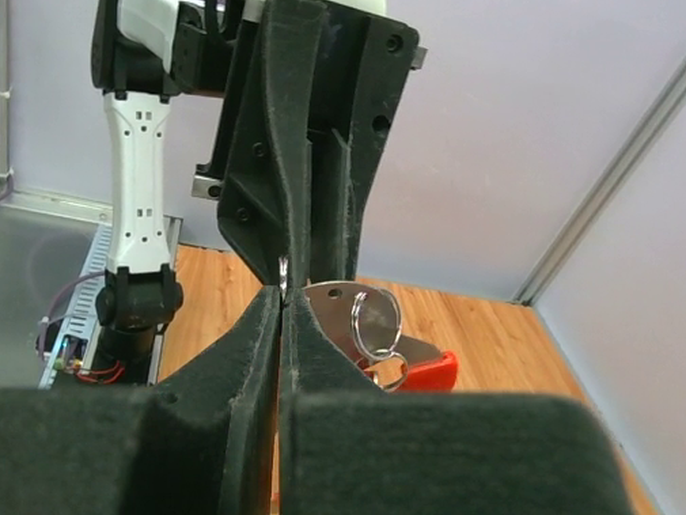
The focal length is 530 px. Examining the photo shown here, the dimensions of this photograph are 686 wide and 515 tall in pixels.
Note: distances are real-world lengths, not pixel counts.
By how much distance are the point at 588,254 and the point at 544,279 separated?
0.368 ft

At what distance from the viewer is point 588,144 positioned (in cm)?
94.5

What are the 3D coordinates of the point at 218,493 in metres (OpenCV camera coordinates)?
(-0.013, 0.025, 0.056)

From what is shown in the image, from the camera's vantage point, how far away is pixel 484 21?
782 mm

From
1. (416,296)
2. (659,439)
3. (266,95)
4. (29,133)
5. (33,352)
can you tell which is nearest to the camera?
(266,95)

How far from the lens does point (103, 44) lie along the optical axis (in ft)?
1.62

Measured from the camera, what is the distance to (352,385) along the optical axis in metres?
0.08

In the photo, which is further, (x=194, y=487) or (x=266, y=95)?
(x=266, y=95)

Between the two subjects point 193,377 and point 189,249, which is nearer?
point 193,377

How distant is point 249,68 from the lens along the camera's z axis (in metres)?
0.20

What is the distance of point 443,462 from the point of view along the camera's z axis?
3.2 cm

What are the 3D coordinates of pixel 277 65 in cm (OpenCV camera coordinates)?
(-2.4, -7.1, 19.0)

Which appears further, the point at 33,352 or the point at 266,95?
the point at 33,352

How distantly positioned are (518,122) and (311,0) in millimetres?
780

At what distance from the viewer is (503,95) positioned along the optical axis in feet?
2.83

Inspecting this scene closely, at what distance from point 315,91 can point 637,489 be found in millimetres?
846

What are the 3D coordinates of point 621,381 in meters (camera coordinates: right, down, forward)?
(0.456, 0.202, 0.907)

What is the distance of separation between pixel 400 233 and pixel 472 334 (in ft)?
0.73

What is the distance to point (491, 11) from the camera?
77.4 cm

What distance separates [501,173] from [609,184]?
0.20m

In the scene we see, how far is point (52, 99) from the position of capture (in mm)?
745

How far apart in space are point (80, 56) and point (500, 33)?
0.62 metres

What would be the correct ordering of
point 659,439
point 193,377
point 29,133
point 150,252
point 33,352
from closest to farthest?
point 193,377 < point 150,252 < point 33,352 < point 29,133 < point 659,439
